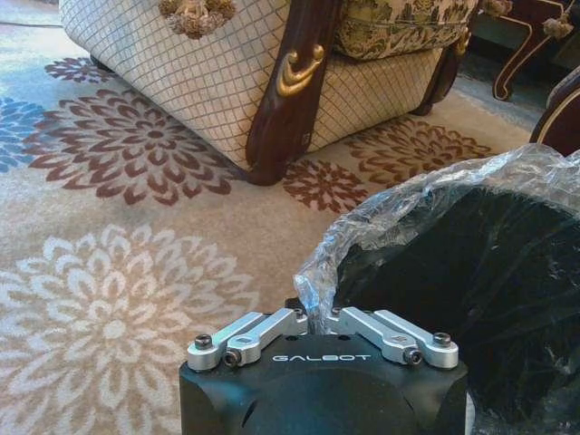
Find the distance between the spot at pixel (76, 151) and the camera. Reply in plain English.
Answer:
The camera is 32 in from the spot at pixel (76, 151).
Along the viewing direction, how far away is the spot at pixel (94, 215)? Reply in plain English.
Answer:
I'd say 27 in.
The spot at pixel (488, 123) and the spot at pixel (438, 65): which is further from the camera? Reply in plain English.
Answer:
The farther one is the spot at pixel (488, 123).
